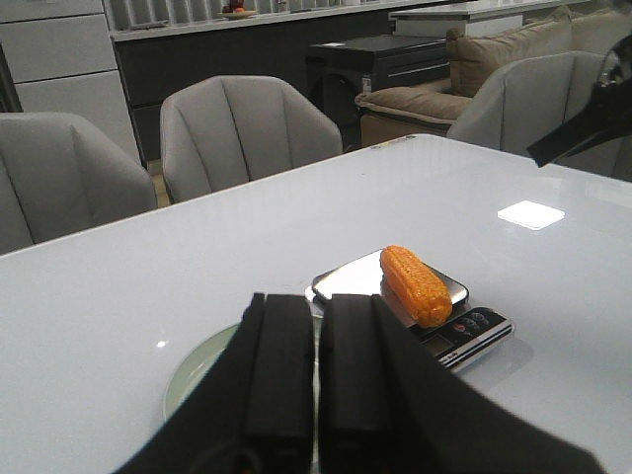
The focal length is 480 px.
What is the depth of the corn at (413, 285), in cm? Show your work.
Actual span ≈ 4.4 cm
Endpoints: (399, 298), (431, 270)
Span in pixels = √((431 - 399)² + (298 - 270)²) = 43 px
Distance = focal length × actual span / span in pixels = 480 × 4.4 / 43 = 49.1 cm
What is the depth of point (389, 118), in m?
1.94
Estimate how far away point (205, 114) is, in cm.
123.8
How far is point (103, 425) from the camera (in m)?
0.46
